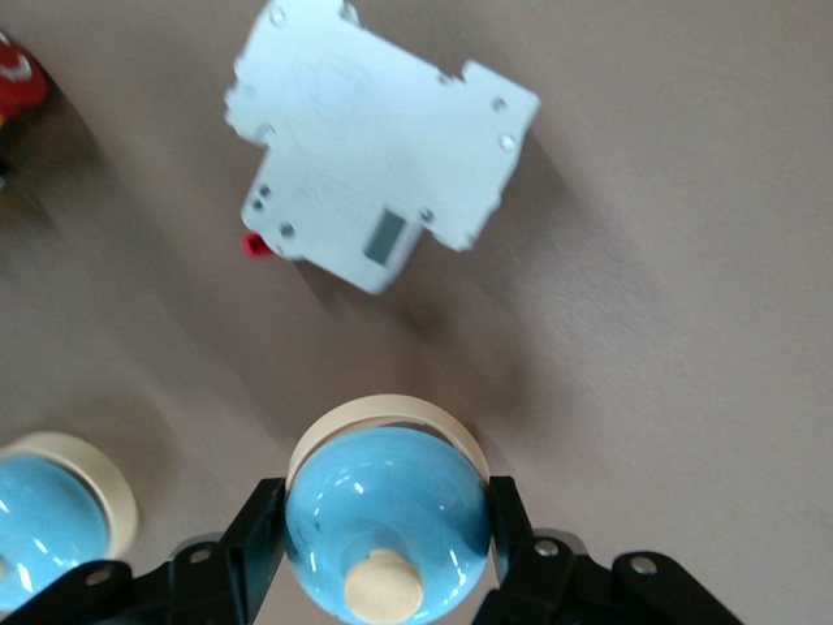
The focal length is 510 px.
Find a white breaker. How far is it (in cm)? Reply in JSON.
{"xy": [388, 149], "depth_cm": 13.2}
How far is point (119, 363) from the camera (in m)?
0.193
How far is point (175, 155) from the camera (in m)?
0.173
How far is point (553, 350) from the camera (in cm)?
17.3
